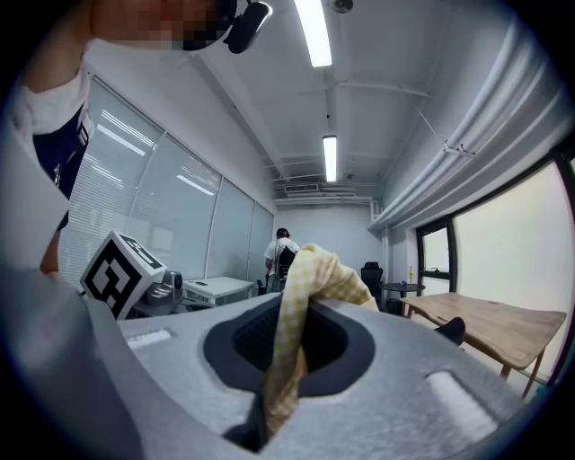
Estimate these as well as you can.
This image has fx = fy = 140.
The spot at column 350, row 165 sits 311 centimetres from the camera.
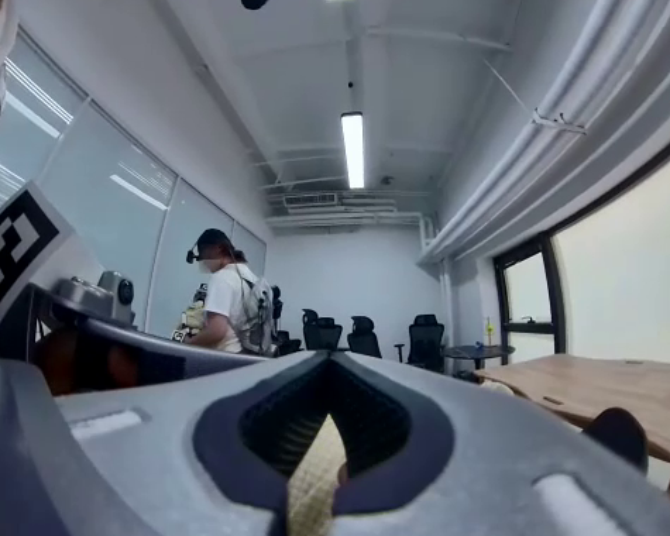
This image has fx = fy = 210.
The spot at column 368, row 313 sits 369 centimetres from the camera.
